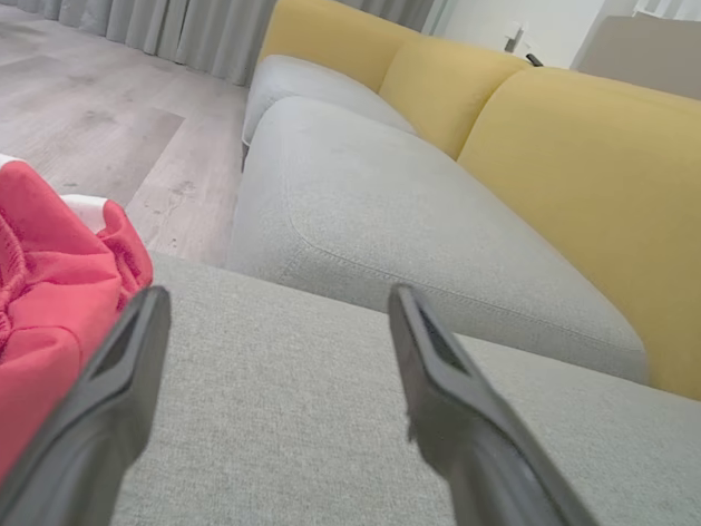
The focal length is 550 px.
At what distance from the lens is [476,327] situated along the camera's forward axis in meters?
0.71

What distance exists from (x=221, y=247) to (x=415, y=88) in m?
1.30

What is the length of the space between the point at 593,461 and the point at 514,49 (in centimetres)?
224.0

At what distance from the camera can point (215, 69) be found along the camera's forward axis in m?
3.49

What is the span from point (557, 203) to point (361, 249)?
2.180 feet

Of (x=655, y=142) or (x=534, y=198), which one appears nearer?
(x=655, y=142)

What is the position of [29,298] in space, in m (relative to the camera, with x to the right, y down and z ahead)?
(-0.134, 0.015, 0.212)

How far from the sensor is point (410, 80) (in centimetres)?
236.1

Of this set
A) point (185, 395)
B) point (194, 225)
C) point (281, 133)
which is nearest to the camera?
point (185, 395)

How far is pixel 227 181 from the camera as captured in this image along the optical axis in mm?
1751

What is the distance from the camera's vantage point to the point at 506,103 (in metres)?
1.55

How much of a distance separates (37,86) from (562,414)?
2119 millimetres

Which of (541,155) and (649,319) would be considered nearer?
(649,319)

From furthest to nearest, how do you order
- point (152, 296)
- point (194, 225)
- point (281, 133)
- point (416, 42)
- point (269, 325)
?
point (416, 42) > point (194, 225) > point (281, 133) > point (269, 325) > point (152, 296)

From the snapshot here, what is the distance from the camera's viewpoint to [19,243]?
265 millimetres

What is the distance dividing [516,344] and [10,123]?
4.975ft

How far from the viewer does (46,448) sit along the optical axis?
0.07 meters

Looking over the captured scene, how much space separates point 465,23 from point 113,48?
198.9 cm

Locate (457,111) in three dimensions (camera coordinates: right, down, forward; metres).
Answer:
(0.338, -0.486, 1.805)

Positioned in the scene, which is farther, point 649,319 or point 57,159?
point 57,159

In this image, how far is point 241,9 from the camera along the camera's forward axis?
336.9 cm

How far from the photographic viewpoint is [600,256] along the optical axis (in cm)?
102.4

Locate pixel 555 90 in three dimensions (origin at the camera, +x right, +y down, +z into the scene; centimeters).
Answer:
(49.0, -41.7, 138.1)
